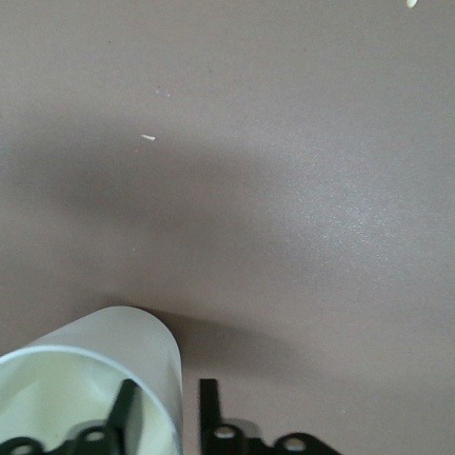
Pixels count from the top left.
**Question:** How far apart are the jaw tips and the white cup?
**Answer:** 5 cm

